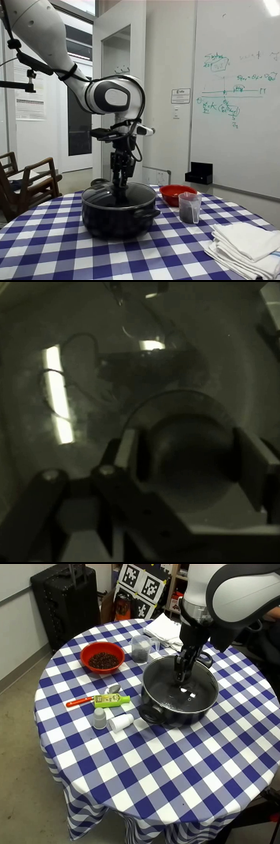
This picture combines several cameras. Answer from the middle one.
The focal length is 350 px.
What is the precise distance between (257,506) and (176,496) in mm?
33

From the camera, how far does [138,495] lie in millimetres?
104

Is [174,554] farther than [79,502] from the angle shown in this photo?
No

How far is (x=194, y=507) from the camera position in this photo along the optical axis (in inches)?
6.15

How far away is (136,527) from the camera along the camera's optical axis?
0.093 m

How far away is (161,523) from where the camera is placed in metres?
0.093

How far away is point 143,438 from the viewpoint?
0.520ft

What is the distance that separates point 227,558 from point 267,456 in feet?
0.205

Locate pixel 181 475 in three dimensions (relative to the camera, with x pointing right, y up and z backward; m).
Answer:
(0.018, -0.023, -0.151)

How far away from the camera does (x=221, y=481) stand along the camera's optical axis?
0.155 metres

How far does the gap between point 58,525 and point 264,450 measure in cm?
8.8

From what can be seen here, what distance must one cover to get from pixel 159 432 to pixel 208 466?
0.026 metres

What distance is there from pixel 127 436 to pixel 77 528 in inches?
2.13

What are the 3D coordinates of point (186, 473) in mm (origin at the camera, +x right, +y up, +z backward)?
(20, -22, -151)

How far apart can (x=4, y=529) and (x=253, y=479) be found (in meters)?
0.097

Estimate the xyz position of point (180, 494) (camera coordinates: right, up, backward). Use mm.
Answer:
(17, -31, -154)

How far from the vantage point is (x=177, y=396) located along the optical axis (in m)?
0.166

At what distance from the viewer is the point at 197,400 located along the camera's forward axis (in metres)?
0.165

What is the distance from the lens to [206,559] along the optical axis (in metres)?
0.079
